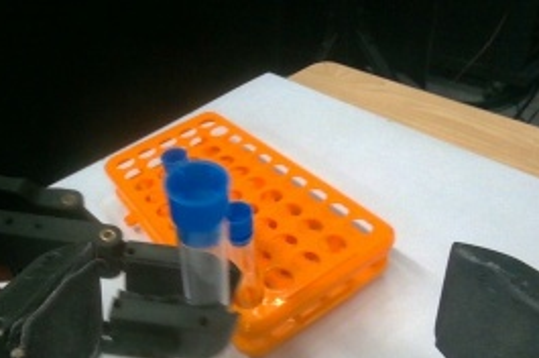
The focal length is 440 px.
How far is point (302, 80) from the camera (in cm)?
59.3
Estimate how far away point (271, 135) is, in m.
0.477
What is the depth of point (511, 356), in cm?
7.4
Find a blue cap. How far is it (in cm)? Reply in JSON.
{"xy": [198, 180], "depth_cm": 11.0}
